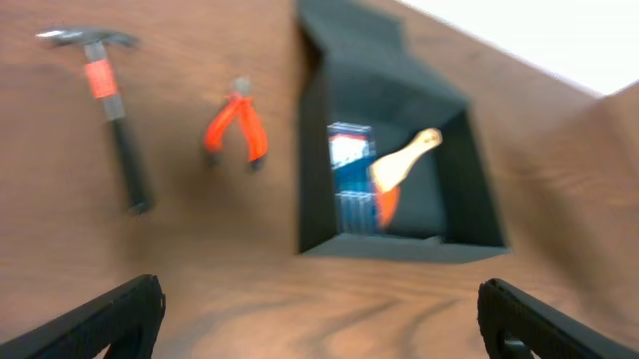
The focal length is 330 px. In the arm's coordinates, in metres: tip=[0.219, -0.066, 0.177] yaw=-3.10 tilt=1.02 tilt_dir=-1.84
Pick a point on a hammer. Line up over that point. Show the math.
Hammer: at (92, 38)
Going straight down, the gripper lands at: (209, 329)
Offset right in the image ~ -0.143 m
Offset up in the image ~ 0.234 m
Image right, in the arm's axes = (cos(yaw), sin(yaw)) = (cos(-3.10), sin(-3.10)) = (-0.999, -0.042)
Image up, in the arm's axes = (-sin(yaw), cos(yaw)) = (0.042, -0.999)
Move = offset right * image right + offset up * image up = -0.143 * (-0.999, -0.042) + 0.234 * (0.042, -0.999) = (0.153, -0.228) m
Target = tip + move = (0.219, -0.066) + (0.153, -0.228) = (0.372, -0.294) m
Distance to move = sqrt(0.153**2 + (-0.228)**2) = 0.275 m
Already lined up (within 0.02 m)? 0.275 >= 0.02, so no
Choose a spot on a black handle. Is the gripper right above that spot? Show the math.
Black handle: at (141, 204)
Going straight down, the gripper lands at: (209, 329)
Offset right in the image ~ -0.067 m
Offset up in the image ~ 0.086 m
Image right, in the arm's axes = (cos(yaw), sin(yaw)) = (cos(-3.10), sin(-3.10)) = (-0.999, -0.042)
Image up, in the arm's axes = (-sin(yaw), cos(yaw)) = (0.042, -0.999)
Move = offset right * image right + offset up * image up = -0.067 * (-0.999, -0.042) + 0.086 * (0.042, -0.999) = (0.071, -0.083) m
Target = tip + move = (0.219, -0.066) + (0.071, -0.083) = (0.290, -0.149) m
Distance to move = sqrt(0.071**2 + (-0.083)**2) = 0.109 m
Lined up (within 0.02 m)? 0.109 >= 0.02, so no
